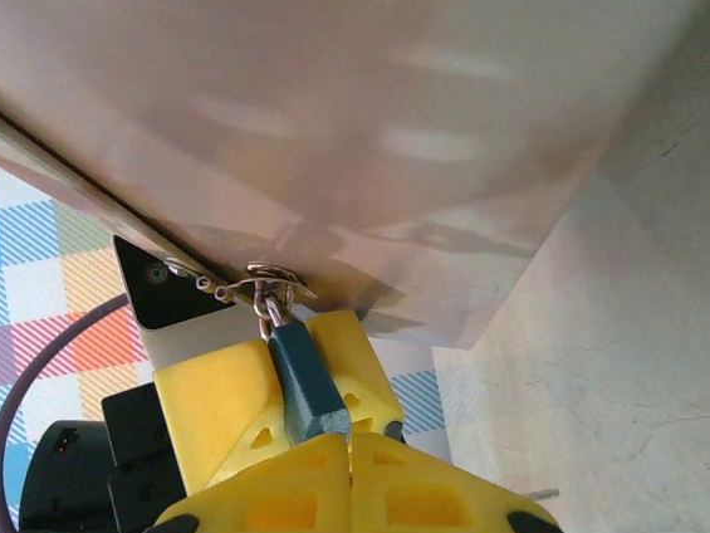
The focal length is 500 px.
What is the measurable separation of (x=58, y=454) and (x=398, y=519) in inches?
7.97

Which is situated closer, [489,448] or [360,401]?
[360,401]

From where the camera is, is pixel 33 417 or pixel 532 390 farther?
pixel 33 417

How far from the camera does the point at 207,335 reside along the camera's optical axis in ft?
0.61

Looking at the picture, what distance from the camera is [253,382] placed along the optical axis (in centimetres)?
10.8

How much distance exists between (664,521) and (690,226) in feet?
0.39

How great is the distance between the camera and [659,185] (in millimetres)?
165

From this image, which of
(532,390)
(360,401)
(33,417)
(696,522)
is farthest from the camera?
(33,417)

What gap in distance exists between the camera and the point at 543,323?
0.911 feet

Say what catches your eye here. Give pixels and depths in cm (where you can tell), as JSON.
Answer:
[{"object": "chain", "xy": [264, 308]}, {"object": "padlock", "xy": [304, 390], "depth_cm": 10.0}]

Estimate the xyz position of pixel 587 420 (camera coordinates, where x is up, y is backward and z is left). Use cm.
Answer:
(-7.6, -24.3, -11.4)

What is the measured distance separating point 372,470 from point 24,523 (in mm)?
210

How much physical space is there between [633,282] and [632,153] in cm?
4.7

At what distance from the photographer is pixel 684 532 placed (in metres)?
0.18

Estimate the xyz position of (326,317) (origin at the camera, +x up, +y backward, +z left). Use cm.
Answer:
(-1.2, -11.9, 0.7)

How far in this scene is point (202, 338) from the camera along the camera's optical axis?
0.606ft

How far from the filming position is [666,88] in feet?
0.50

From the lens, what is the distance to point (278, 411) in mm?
108
